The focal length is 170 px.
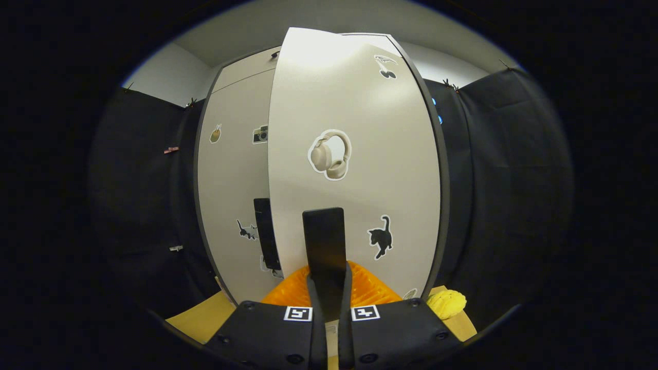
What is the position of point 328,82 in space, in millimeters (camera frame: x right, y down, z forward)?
(-2, -120, 132)

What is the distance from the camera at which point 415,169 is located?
0.15 metres

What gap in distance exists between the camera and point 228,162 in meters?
0.25

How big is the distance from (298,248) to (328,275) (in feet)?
0.11

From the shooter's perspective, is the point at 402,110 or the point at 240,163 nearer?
the point at 402,110

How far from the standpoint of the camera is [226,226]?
25.8cm

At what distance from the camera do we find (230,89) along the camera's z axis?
9.83 inches

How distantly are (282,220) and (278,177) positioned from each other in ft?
0.13

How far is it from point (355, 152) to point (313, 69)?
0.12 metres

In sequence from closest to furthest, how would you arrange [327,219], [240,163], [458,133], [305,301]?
[305,301]
[327,219]
[240,163]
[458,133]

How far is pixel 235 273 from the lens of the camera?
0.847 feet

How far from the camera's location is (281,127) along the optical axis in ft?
0.41

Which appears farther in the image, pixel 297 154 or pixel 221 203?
pixel 221 203

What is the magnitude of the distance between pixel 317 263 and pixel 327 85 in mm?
179

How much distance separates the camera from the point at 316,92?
0.427 ft

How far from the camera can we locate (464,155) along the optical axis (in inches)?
24.68

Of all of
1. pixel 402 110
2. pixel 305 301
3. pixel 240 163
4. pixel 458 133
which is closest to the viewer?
pixel 305 301

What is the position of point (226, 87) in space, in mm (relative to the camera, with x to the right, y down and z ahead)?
(-240, -266, 251)

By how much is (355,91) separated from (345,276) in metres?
0.19

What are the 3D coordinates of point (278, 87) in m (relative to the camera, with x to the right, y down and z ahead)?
(-0.049, -0.110, 0.124)

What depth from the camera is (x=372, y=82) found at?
0.14 meters

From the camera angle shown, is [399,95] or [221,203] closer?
[399,95]

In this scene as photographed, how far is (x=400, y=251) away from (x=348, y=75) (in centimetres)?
21.8
